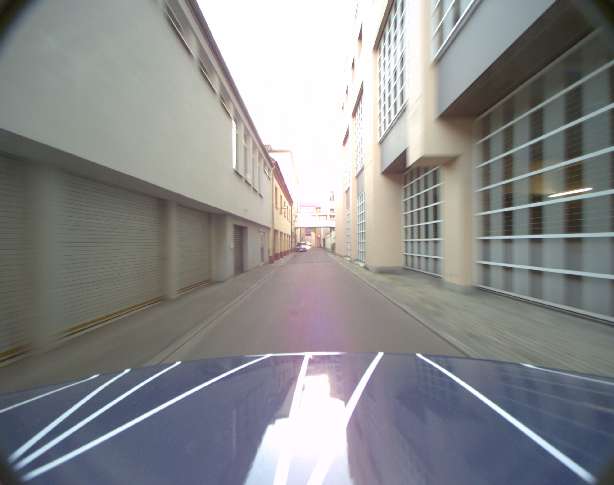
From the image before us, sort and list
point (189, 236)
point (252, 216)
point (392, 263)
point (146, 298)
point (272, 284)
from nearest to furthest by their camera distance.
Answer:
point (146, 298) < point (189, 236) < point (272, 284) < point (392, 263) < point (252, 216)

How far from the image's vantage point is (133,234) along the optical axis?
15.6ft

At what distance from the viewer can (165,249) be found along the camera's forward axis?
551cm

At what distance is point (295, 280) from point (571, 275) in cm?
766

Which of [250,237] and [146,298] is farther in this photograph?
[250,237]

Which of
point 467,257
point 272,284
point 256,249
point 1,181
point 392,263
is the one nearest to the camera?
point 1,181

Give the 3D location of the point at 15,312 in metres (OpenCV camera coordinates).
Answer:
(-3.84, 0.88, 2.83)

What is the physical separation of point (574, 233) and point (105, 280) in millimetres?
16515

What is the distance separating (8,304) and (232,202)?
6.23 meters

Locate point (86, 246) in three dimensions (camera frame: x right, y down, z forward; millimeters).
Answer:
(-3829, 20, 3730)

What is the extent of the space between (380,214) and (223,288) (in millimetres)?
7317

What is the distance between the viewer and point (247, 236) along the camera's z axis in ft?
36.4

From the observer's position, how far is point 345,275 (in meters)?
10.6

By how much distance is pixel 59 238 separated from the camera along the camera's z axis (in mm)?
3369

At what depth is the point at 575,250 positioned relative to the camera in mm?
3488

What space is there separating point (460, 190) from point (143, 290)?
816cm

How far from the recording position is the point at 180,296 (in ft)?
21.0

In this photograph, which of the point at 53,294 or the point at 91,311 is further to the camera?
the point at 91,311

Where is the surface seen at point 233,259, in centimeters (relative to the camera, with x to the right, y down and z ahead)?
(-348, 66, 1011)

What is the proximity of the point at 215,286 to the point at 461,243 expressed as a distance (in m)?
7.98

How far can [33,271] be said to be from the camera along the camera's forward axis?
285 cm

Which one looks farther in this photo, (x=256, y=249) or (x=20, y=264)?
(x=256, y=249)

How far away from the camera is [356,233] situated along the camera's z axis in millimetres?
15114
